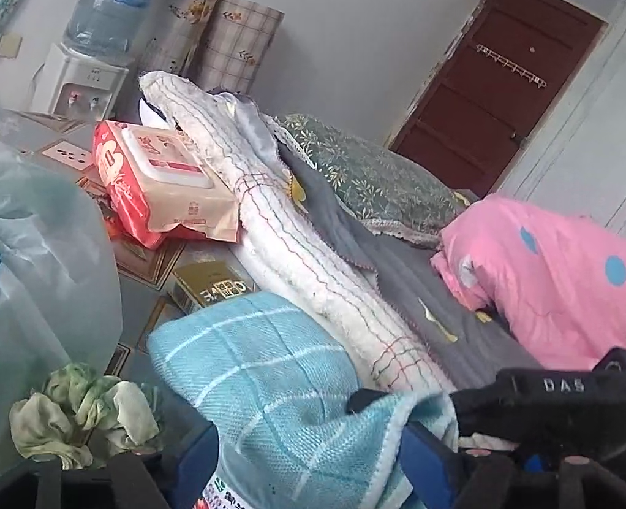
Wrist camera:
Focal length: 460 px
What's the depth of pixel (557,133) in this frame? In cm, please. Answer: Depth: 235.8 centimetres.
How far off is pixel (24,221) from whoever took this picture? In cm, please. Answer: The depth is 18.4 centimetres.
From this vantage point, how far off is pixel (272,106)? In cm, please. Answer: Around 227.9 centimetres.
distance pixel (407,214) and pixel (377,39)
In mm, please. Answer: Looks like 1993 millimetres.
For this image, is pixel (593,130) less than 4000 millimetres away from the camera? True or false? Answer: True.
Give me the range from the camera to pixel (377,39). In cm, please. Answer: 238.9 centimetres.
